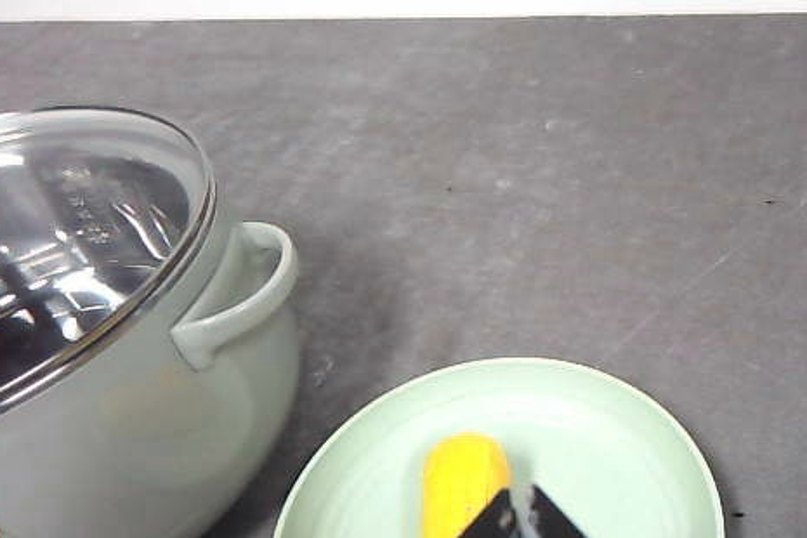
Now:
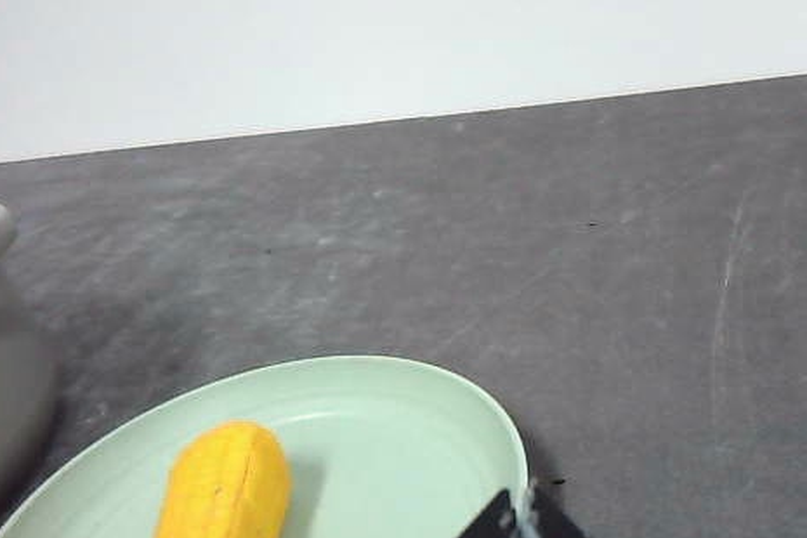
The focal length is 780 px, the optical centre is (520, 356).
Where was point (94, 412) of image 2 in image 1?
[322, 365]
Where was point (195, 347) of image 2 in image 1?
[398, 303]
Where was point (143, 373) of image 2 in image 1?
[356, 326]
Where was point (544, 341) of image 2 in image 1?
[723, 349]
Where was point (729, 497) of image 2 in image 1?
out of view
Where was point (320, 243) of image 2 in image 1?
[498, 187]
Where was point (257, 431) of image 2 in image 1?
[490, 445]
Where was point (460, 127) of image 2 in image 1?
[630, 37]
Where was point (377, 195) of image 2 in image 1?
[549, 127]
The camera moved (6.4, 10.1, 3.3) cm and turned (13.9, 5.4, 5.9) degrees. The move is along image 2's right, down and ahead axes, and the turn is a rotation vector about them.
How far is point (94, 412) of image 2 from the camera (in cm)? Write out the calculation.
In image 1: (322, 365)
Lens distortion: small
Corrected for the turn = (322, 365) rotated by (-13.9, -5.4, -5.9) degrees = (245, 588)
Shift in y = 588 − 412 = 176 px
Pixels from centre = 588 − 356 = 232 px
Depth = (focal length × move down − pixels from centre × move ahead) ÷ shift = (780 × 10.1 − 232 × 3.3) ÷ 176 = (7878 − 765.6) ÷ 176 = 7112.4 ÷ 176 = 40.4 cm
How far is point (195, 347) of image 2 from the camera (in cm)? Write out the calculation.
In image 1: (398, 303)
Lens distortion: small
Corrected for the turn = (398, 303) rotated by (-13.9, -5.4, -5.9) degrees = (324, 512)
Shift in y = 512 − 347 = 165 px
Pixels from centre = 512 − 356 = 156 px
Depth = (focal length × move down − pixels from centre × move ahead) ÷ shift = (780 × 10.1 − 156 × 3.3) ÷ 165 = (7878 − 514.8) ÷ 165 = 7363.2 ÷ 165 = 44.6 cm
